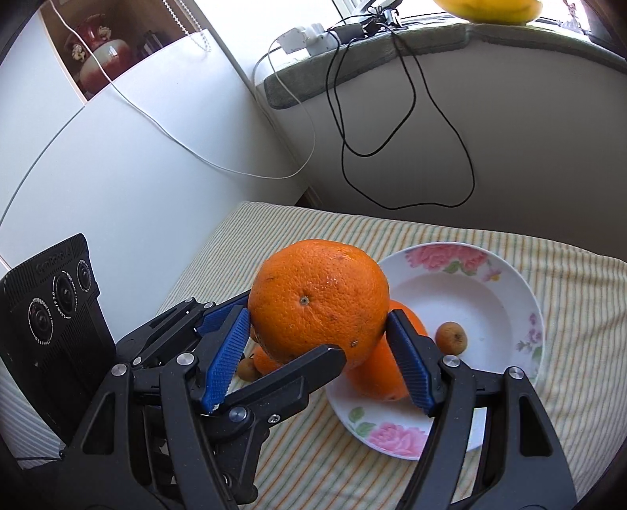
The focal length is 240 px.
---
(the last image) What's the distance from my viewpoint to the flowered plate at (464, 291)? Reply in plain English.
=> Measured from the camera, the flowered plate at (464, 291) is 17.9 centimetres away.
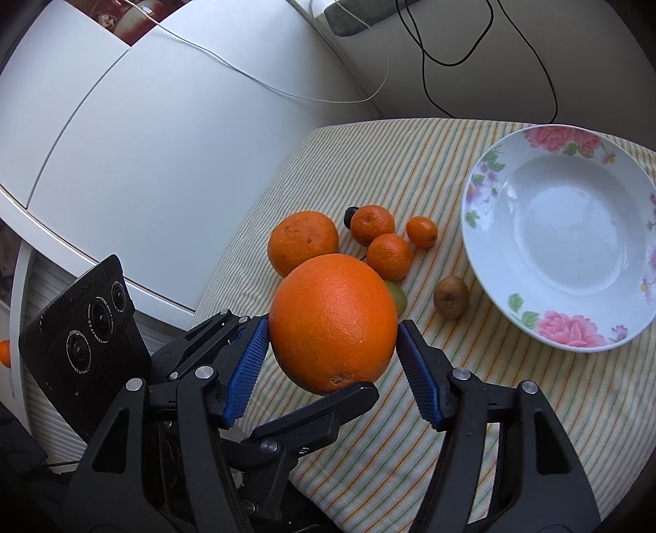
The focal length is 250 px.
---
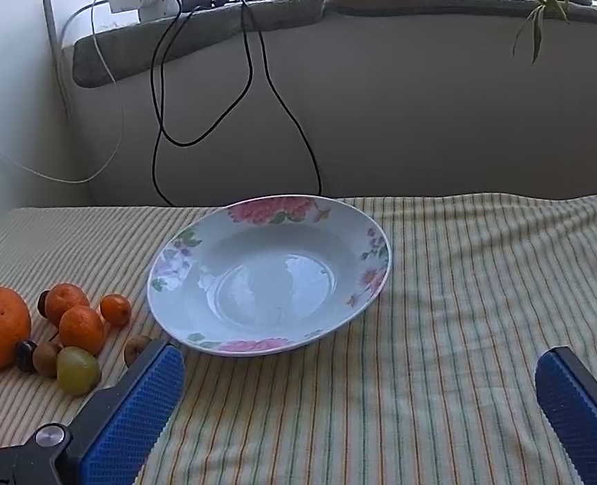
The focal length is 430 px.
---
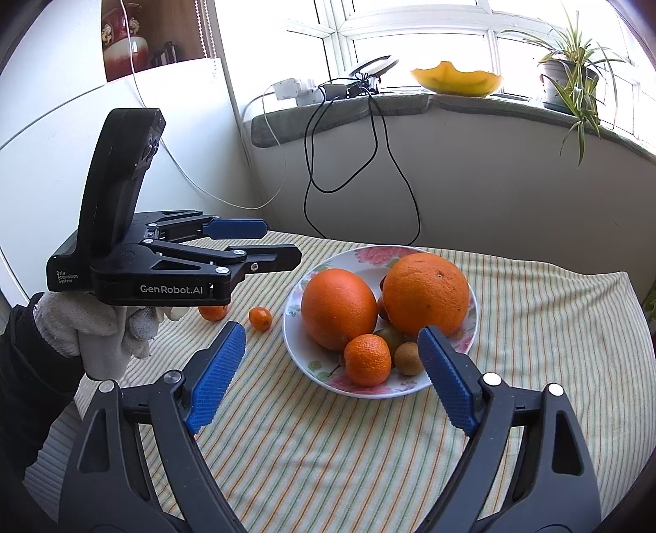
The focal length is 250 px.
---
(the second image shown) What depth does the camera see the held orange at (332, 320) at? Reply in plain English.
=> The held orange at (332, 320) is at a depth of 9.3 centimetres.
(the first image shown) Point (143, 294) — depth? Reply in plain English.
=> The distance between the lens and point (143, 294) is 38.9 centimetres.
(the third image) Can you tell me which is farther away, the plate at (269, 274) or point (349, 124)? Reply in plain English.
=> Depth comparison of the plate at (269, 274) and point (349, 124): the farther is point (349, 124).
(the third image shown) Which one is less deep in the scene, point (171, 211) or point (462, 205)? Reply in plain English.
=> Depth-wise, of point (171, 211) and point (462, 205), the nearer is point (462, 205).
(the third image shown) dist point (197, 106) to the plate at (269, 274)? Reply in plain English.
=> A straight line from point (197, 106) to the plate at (269, 274) would be 36.3 centimetres long.
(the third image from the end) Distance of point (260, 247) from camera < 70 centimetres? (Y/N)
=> Y
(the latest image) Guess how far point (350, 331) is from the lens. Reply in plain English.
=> The estimated depth of point (350, 331) from the camera is 18.3 centimetres.
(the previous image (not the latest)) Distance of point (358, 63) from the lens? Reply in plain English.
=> The z-distance from the camera to point (358, 63) is 51.8 centimetres.
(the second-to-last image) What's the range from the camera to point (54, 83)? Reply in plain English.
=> Point (54, 83) lies at roughly 60.5 centimetres from the camera.
